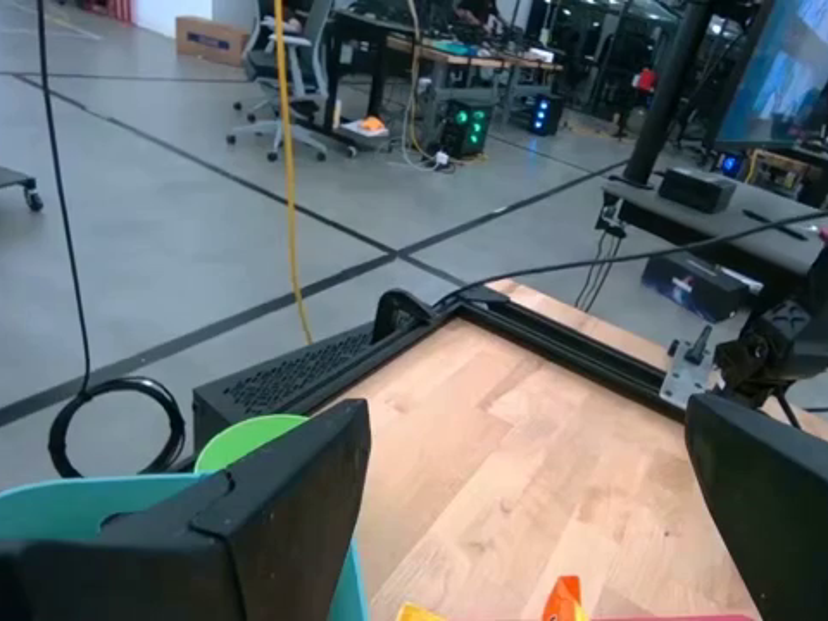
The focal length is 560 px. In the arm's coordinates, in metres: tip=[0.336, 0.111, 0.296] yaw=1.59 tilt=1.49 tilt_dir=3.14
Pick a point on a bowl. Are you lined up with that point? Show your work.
Bowl: at (71, 518)
Spot straight below the gripper: below the picture
Gap right in the picture ≈ -0.166 m
Gap up in the picture ≈ 0.112 m
Picture right, in the arm's axes = (cos(yaw), sin(yaw)) = (cos(1.59), sin(1.59)) = (-0.019, 1.000)
Picture up, in the arm's axes = (-sin(yaw), cos(yaw)) = (-1.000, -0.019)
Move = gap right × picture right + gap up × picture up = -0.166 × (-0.019, 1.000) + 0.112 × (-1.000, -0.019) = (-0.109, -0.168) m
Target = tip + move = (0.336, 0.111) + (-0.109, -0.168) = (0.227, -0.057) m
Distance to move = √((-0.109)² + (-0.168)²) = 0.200 m
Lined up (within 0.02 m)? 0.200 ≥ 0.02, so no
